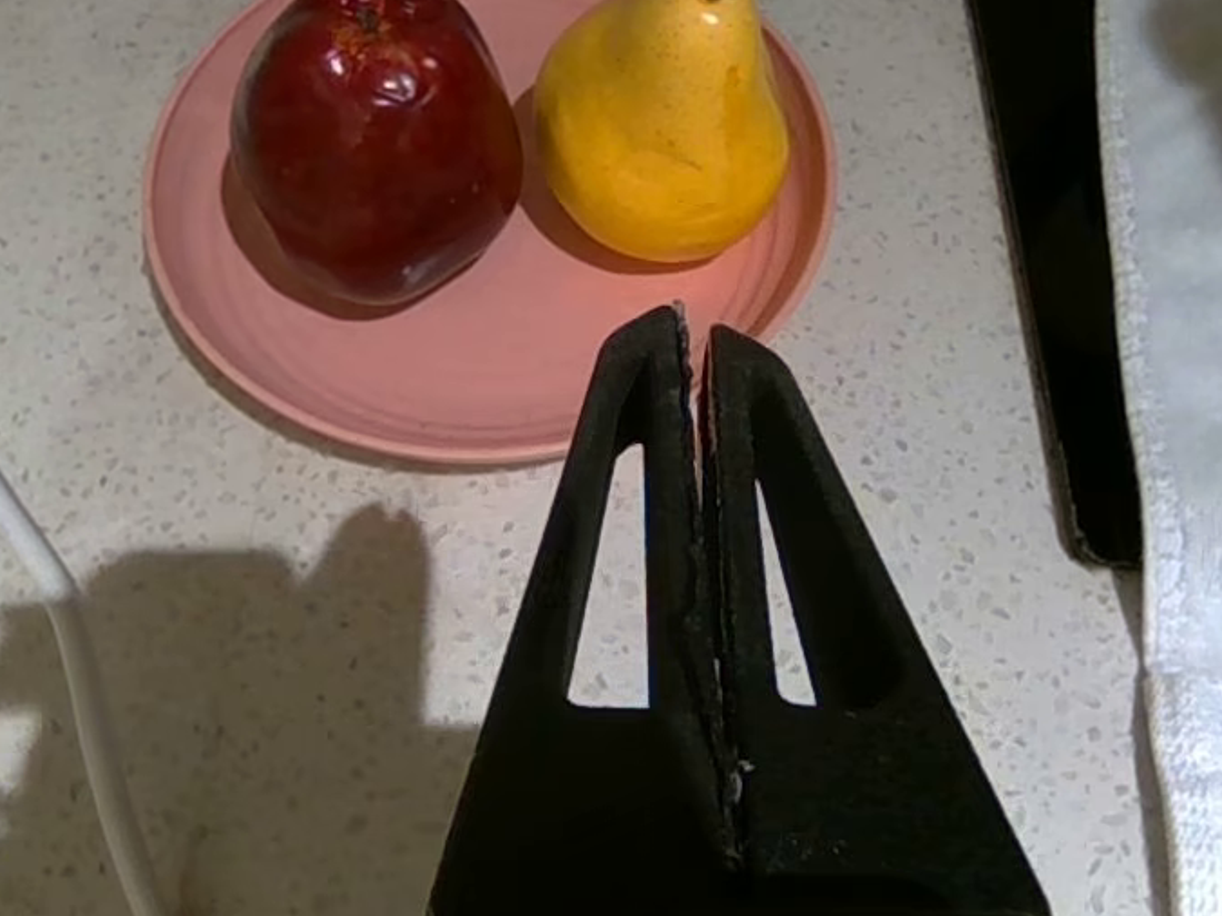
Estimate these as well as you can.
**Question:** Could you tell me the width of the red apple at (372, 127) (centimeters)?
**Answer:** about 6.7 cm

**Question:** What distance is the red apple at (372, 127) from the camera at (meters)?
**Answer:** about 0.267 m

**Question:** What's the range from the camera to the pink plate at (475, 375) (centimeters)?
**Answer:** about 31.6 cm

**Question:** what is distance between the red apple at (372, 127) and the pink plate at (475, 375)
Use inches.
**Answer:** about 3.0 in

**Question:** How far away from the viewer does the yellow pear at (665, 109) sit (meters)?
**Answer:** about 0.284 m

